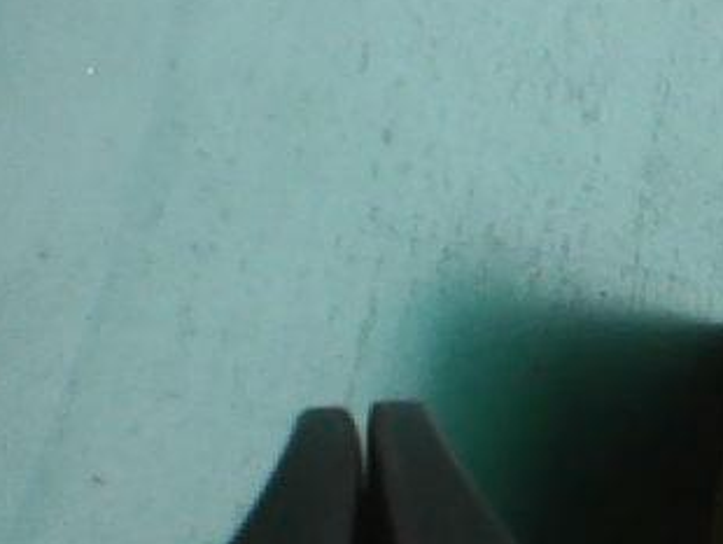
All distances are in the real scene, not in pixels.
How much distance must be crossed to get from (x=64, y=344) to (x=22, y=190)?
35 millimetres

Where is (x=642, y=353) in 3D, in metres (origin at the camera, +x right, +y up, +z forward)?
(0.083, -0.024, 0.344)

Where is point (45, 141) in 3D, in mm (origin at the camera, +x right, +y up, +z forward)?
(-70, 29, 254)

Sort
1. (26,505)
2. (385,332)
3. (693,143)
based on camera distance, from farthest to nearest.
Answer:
(693,143) > (385,332) > (26,505)

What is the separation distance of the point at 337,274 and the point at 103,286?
0.061m

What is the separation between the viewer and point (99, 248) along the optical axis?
25.9 cm

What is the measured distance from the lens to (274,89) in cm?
28.6

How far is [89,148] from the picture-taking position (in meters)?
0.260

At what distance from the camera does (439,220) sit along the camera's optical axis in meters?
0.309

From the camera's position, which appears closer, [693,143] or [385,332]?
[385,332]

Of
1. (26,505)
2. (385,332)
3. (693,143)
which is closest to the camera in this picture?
(26,505)

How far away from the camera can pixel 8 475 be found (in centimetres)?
24.6

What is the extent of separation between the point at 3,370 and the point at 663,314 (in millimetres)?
196

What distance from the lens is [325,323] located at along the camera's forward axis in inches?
11.37

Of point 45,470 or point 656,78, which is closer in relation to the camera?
point 45,470

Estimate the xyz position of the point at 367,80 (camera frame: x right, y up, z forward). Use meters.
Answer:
(0.002, 0.051, 0.301)

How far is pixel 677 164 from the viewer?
358mm

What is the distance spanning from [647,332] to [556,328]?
3.5 cm

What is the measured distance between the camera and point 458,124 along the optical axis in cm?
31.5

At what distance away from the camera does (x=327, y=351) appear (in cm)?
28.9

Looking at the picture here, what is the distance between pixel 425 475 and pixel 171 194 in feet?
0.590

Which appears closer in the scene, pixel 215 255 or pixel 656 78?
pixel 215 255
